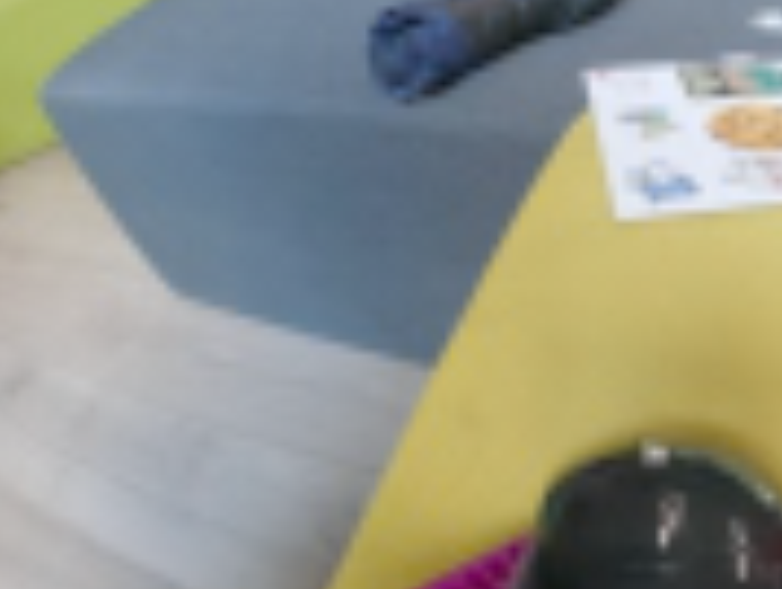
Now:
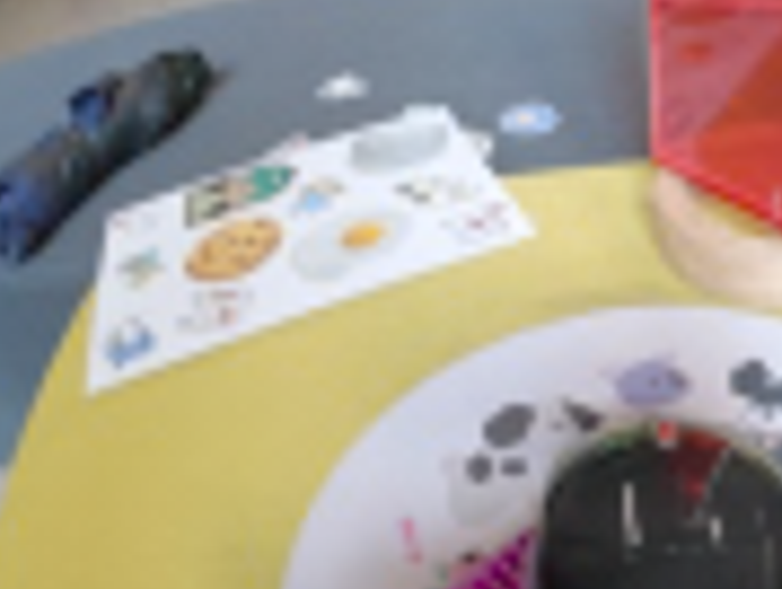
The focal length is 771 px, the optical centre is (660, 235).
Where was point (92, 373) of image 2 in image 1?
[618, 202]
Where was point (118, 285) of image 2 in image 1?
[624, 132]
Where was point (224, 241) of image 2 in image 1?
[745, 118]
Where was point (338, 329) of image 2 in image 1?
out of view
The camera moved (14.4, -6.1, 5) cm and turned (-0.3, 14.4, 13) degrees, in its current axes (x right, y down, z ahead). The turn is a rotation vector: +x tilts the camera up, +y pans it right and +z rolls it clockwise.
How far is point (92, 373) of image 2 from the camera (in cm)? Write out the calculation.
In image 1: (618, 202)
Lens distortion: too large to triangulate
Depth ≈ 25.9 cm
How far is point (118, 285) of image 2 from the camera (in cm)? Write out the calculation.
In image 1: (624, 132)
Lens distortion: too large to triangulate
Depth ≈ 30.4 cm
